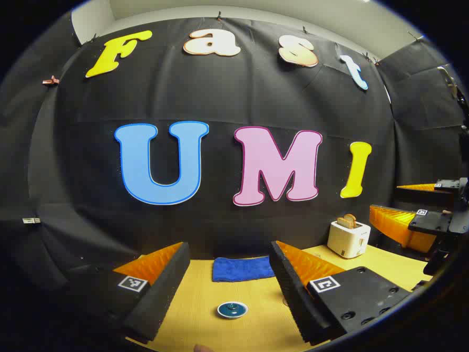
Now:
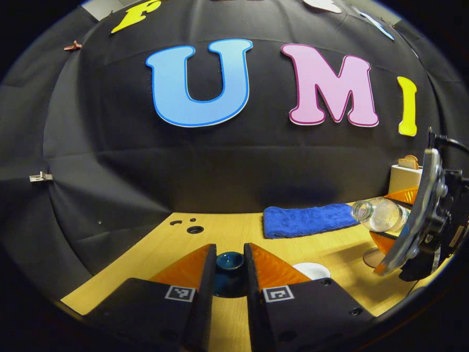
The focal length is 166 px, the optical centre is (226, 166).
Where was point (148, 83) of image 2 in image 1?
[117, 156]
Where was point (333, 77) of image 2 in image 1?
[278, 160]
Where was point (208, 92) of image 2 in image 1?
[167, 176]
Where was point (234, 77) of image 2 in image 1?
[188, 166]
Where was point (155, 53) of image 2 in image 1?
[123, 126]
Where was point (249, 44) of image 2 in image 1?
[205, 128]
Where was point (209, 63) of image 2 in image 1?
[169, 147]
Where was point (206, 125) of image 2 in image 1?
[165, 204]
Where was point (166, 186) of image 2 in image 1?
[135, 239]
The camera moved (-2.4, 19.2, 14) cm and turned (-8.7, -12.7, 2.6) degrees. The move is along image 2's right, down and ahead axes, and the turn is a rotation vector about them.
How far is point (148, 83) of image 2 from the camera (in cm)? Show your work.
In image 1: (117, 156)
Lens distortion: too large to triangulate
Depth by eye ≈ 42.3 cm
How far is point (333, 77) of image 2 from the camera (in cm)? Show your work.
In image 1: (278, 160)
Lens distortion: too large to triangulate
Depth by eye ≈ 37.0 cm
